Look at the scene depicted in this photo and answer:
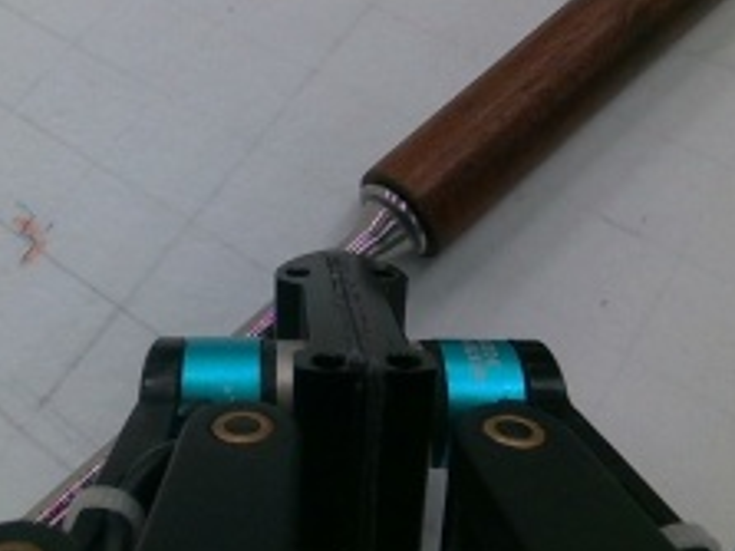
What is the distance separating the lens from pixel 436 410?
0.08 m

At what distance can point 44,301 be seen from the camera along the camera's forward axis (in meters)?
0.12

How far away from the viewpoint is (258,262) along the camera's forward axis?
12.0cm

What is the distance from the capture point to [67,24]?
142 mm

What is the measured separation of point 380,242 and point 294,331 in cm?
3.2

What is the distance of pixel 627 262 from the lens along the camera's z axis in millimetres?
121

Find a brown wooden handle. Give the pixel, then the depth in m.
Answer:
[585,47], 0.129 m

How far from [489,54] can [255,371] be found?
3.41 inches

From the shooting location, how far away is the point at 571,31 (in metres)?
0.13

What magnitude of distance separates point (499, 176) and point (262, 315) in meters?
0.04

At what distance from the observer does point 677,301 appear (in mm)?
118

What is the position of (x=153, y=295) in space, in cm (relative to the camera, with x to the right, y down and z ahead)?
(-3.6, 0.3, 11.7)

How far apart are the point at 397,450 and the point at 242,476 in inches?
0.79

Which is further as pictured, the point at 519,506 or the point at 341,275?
the point at 341,275

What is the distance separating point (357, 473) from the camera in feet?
0.25

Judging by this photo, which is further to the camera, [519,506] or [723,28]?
[723,28]

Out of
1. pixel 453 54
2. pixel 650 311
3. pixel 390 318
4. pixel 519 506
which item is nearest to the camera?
pixel 519 506

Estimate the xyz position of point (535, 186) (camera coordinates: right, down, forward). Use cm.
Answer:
(2.8, -1.5, 12.7)
